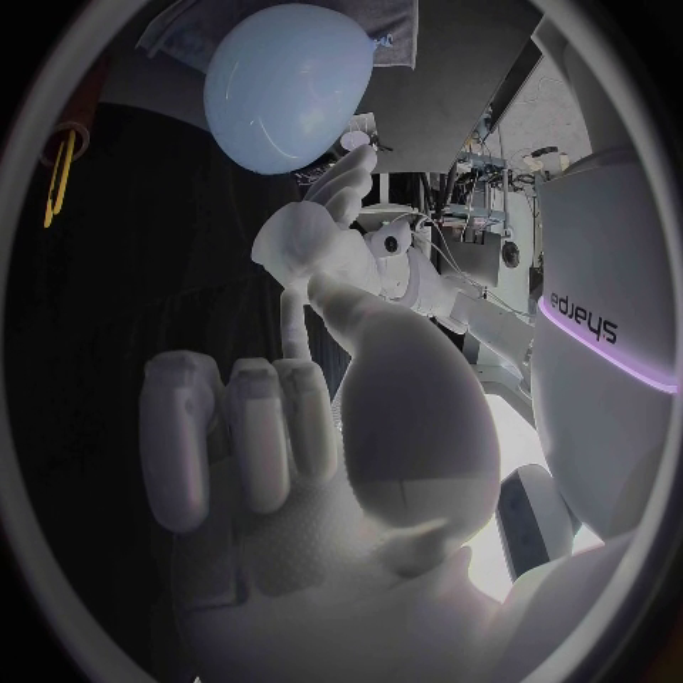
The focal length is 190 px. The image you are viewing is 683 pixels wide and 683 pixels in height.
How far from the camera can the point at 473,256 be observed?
4.073 ft

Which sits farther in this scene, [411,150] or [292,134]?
[411,150]

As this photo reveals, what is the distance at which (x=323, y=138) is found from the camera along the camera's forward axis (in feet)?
0.557

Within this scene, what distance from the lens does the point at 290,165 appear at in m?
0.189

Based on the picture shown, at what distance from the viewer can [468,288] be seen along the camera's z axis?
0.419 metres

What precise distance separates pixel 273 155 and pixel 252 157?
2.4 cm

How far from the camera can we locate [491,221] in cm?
103.7

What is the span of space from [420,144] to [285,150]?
1.587 feet

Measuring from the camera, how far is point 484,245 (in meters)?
1.179

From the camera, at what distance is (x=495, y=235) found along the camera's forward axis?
1117 millimetres

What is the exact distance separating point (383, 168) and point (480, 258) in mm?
1178

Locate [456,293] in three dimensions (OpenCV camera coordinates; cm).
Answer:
(30.5, -9.5, 42.4)

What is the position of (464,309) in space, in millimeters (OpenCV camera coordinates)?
(332, -64, 425)

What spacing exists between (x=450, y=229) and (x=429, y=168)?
101.1cm

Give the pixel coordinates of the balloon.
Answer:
[285,86]

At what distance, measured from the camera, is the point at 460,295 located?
42.3cm
